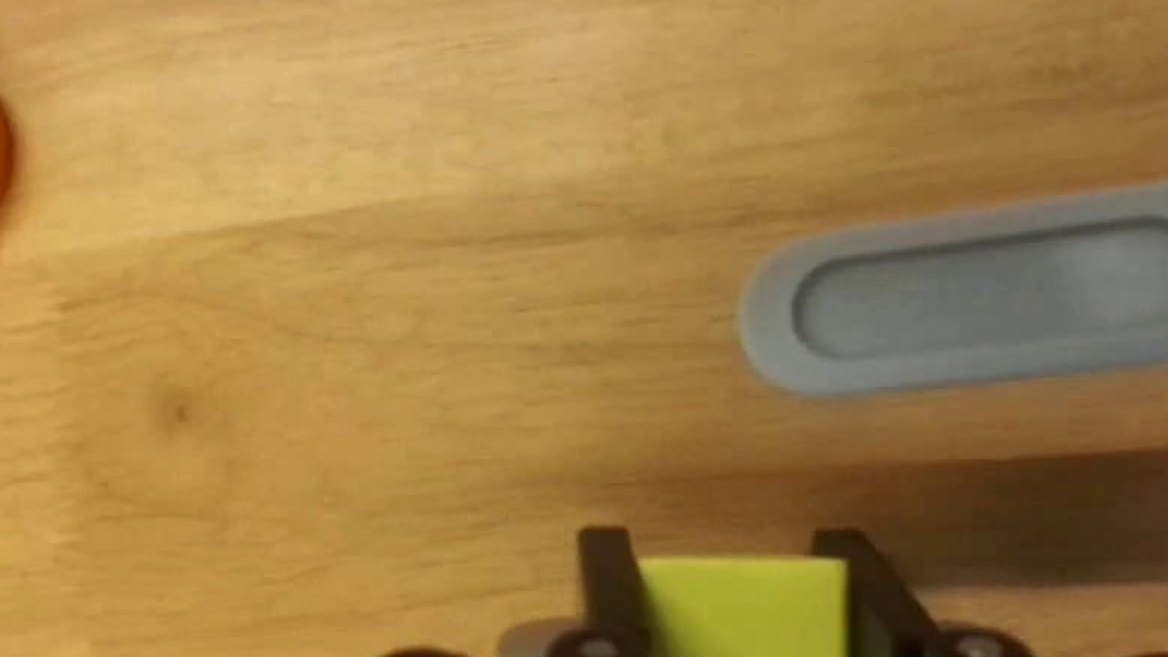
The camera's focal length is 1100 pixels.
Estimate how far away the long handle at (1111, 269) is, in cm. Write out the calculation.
True size ≈ 1.8 cm
Edges: (1102, 190), (1123, 365)
Size in pixels = √((1123 − 1102)² + (365 − 190)²) = 176 px
Distance = focal length × true size / size in pixels = 1100 × 1.8 / 176 = 11.2 cm
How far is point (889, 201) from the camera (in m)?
0.175
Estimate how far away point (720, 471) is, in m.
0.179
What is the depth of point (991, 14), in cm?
17.2
